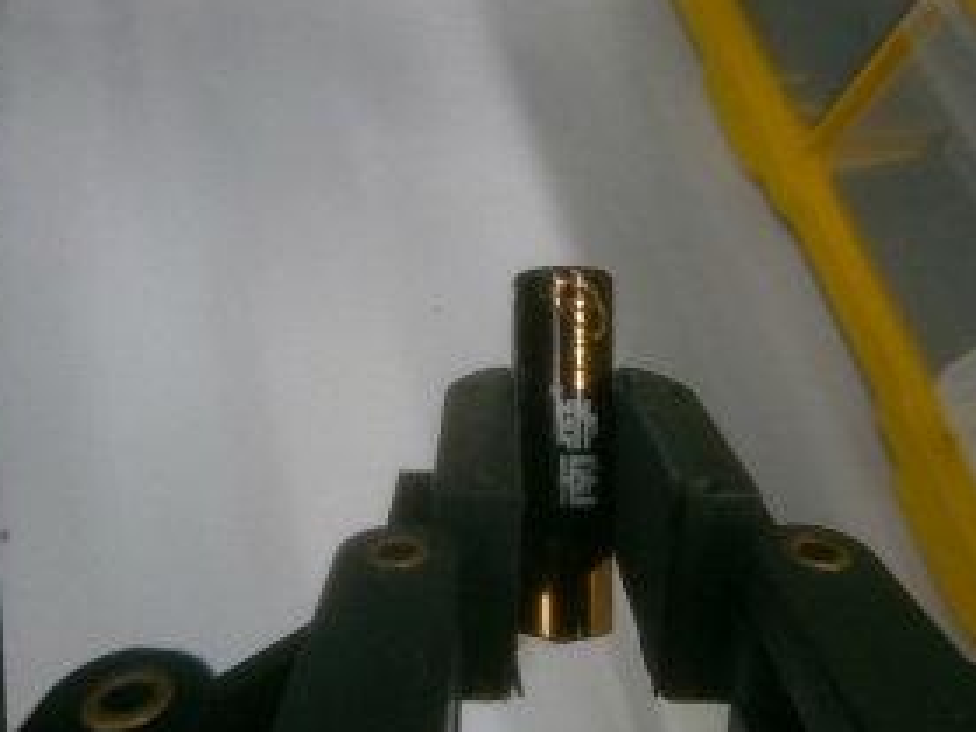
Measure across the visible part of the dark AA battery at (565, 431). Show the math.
Real size ≈ 4.9 cm
Edge pixels: (561, 267), (571, 638)
Apparent size = sqrt((571 - 561)^2 + (638 - 267)^2) = 371 px
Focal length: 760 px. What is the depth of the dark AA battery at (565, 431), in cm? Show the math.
Depth = focal length * real size / apparent size = 760 * 4.9 / 371 = 10.0 cm
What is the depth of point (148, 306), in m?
0.251
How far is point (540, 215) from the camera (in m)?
0.294
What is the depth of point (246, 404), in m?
0.243
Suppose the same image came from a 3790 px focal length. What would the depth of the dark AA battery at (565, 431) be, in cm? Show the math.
Depth = focal length * real size / apparent size = 3790 * 4.9 / 371 = 50.1 cm
